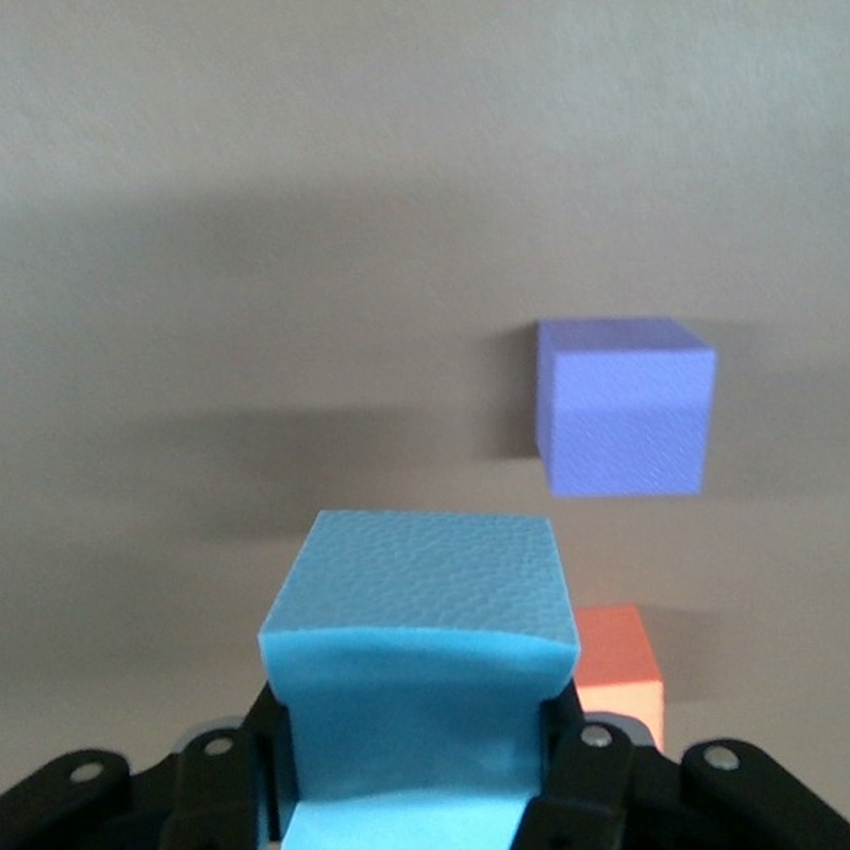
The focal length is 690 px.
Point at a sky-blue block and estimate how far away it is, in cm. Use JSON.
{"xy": [417, 636], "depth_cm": 12.6}
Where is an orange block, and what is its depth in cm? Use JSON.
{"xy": [617, 672], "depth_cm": 32.7}
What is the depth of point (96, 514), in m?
0.343
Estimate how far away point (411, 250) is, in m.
0.295
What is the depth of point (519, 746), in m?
0.130
